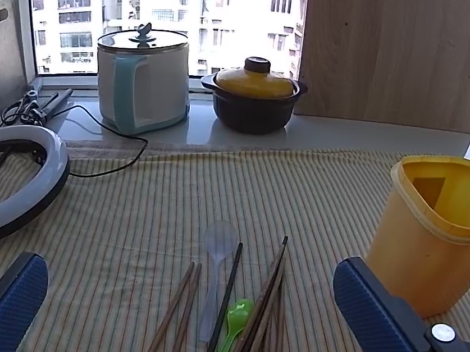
How far is it from the striped cloth @ (130, 210) over to the yellow-lidded clay pot @ (256, 94)?

29.8 cm

What's the minimum gripper opening that fits around the rice cooker @ (145, 82)?

15.9 cm

Determine the distance from the yellow tub @ (438, 232) to the green plastic spoon @ (231, 328).

19.5 cm

